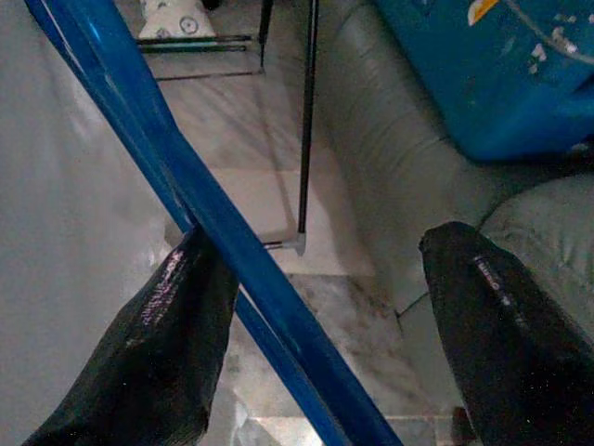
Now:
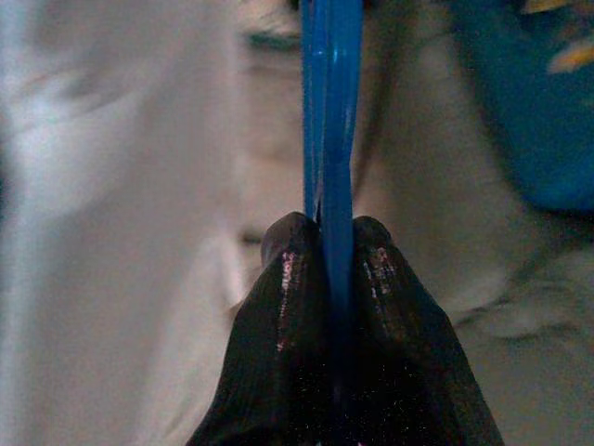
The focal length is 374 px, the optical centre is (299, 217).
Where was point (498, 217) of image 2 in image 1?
[449, 176]
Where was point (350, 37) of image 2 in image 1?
moved
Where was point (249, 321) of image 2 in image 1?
on the gripper
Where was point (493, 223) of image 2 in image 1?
[445, 183]
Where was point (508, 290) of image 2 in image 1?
hidden
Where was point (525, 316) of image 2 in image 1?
hidden
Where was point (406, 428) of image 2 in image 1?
on the gripper
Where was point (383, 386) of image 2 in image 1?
on the gripper
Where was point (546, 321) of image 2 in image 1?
hidden
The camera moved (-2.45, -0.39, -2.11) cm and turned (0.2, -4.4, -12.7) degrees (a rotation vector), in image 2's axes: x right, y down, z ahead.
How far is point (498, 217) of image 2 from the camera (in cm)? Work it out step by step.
Match in image 1: (449, 176)
Lens distortion: small
With the camera's turn undone = (449, 176) rotated by (-0.2, 4.4, 12.7) degrees = (489, 214)
Parallax in x = 489 − 498 = -9 px, too small to triangulate
Estimated depth ≈ 50.1 cm
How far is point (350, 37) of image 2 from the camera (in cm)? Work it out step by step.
Match in image 1: it moved, so can't triangulate
Estimated depth ≈ 6.4 cm
